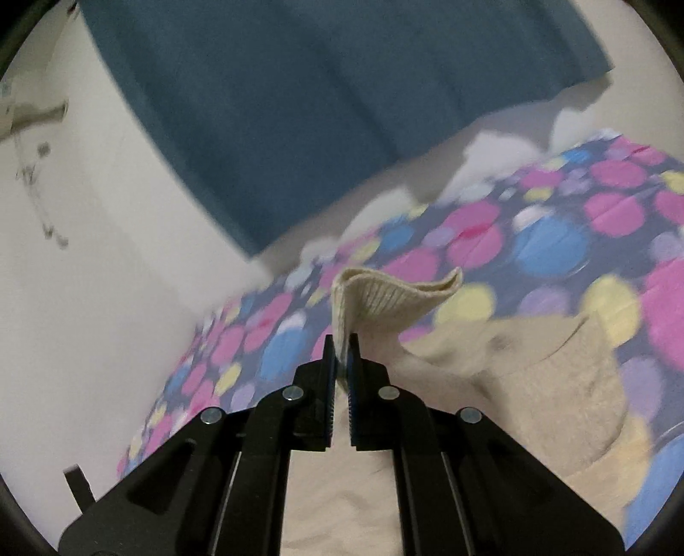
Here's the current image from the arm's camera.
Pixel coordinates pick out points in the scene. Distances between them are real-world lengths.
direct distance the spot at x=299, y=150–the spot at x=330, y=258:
330 millimetres.
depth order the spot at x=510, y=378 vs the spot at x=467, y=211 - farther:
The spot at x=467, y=211.
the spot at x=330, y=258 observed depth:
792 millimetres.
